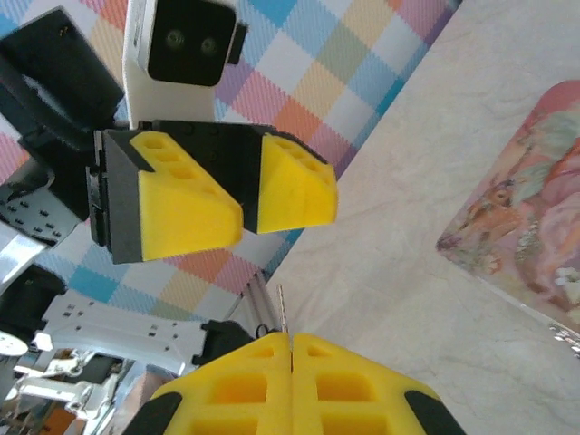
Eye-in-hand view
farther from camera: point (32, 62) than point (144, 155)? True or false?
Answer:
True
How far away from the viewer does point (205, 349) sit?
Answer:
45.9cm
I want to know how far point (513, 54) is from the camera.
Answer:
48.6cm
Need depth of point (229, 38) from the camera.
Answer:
17.9cm
